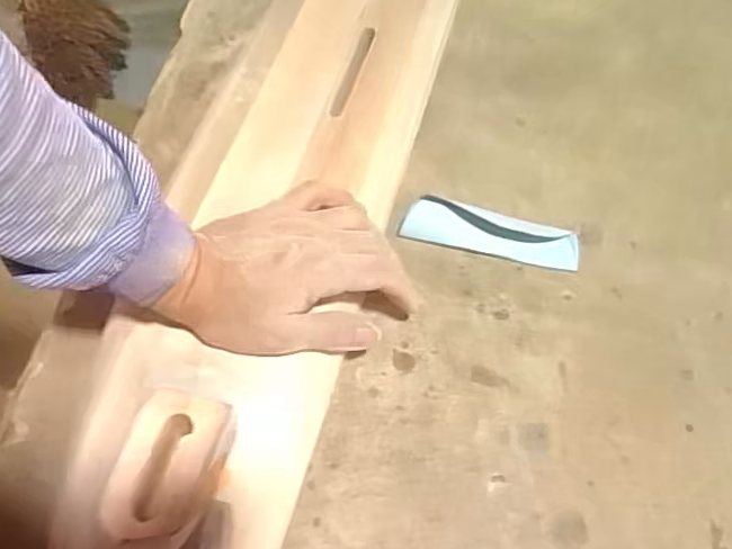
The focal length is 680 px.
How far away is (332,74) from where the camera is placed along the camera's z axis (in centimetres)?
49.3

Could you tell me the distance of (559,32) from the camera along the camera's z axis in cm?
57.6

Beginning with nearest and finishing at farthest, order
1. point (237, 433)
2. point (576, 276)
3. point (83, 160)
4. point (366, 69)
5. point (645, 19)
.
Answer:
point (83, 160)
point (237, 433)
point (576, 276)
point (366, 69)
point (645, 19)

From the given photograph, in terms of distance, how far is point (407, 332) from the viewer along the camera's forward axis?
16.77 inches

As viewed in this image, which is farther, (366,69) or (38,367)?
(366,69)

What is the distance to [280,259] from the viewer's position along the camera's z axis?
14.25 inches

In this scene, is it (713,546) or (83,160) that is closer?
(83,160)

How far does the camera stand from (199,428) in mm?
322

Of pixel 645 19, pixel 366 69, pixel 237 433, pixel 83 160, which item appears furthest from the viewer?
pixel 645 19

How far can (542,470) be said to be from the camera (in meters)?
0.38

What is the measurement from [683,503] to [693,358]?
90mm

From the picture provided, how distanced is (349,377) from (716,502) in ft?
0.70

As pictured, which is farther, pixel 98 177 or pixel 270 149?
pixel 270 149

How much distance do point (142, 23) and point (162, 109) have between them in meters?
1.39

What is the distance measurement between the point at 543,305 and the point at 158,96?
0.34 metres

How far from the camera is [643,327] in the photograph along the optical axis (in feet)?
1.40

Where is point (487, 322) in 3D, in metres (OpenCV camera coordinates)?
(0.076, 0.030, 0.428)

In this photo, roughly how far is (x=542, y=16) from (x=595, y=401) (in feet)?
1.16

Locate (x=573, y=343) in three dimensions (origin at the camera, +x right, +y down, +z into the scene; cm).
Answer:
(12.8, 4.3, 42.0)

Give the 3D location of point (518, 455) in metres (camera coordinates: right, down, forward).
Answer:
(0.086, 0.102, 0.385)

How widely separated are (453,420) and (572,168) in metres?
0.21

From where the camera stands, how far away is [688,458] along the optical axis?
383 mm

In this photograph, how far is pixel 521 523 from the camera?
36.5cm
